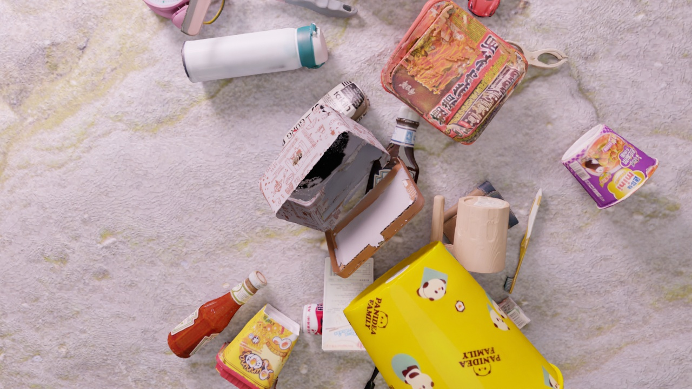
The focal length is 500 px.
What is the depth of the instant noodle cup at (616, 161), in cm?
77.9
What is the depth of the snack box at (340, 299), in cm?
83.7
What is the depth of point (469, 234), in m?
0.753
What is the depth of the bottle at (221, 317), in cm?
87.7
